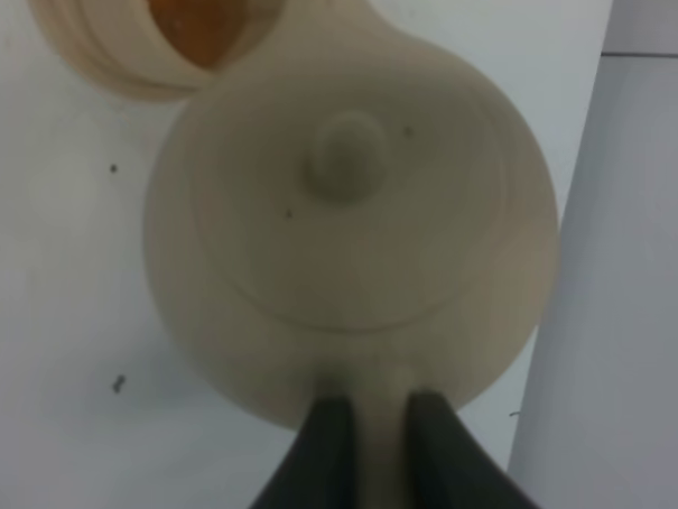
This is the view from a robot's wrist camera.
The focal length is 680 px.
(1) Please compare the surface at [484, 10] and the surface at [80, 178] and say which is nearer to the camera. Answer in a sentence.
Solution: The surface at [80, 178] is the nearer one.
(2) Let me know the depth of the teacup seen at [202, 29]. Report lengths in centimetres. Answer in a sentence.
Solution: It's roughly 21.6 centimetres from the lens.
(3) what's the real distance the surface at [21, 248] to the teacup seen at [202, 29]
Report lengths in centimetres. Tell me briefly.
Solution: About 8.6 centimetres, straight-line.
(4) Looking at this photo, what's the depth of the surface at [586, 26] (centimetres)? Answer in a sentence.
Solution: That's 39.4 centimetres.
